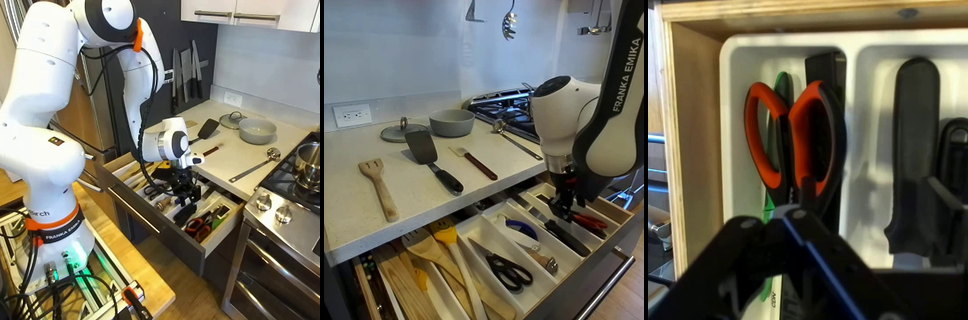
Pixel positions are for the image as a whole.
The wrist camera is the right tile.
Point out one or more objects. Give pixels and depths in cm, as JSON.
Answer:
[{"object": "small black handle", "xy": [960, 155], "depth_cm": 20.6}]

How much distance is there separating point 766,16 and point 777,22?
0.013 metres

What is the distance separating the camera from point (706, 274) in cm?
9.1

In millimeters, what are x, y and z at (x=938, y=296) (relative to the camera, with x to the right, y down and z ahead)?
(35, 36, 86)

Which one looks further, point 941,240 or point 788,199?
point 788,199

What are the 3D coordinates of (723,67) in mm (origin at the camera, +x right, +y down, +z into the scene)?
(-64, -70, 246)

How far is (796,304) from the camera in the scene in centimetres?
28.8

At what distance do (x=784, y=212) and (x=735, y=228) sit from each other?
2.1cm

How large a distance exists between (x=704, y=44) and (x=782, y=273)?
177mm

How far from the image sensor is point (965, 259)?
0.340ft

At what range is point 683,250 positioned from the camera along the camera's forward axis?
243 mm

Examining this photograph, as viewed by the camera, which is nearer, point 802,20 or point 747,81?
point 802,20

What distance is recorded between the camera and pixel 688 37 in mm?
217

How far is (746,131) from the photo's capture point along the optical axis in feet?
0.867

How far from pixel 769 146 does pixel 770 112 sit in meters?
0.036

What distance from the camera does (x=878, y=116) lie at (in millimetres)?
232

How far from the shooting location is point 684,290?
0.086 m

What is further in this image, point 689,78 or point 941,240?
point 689,78
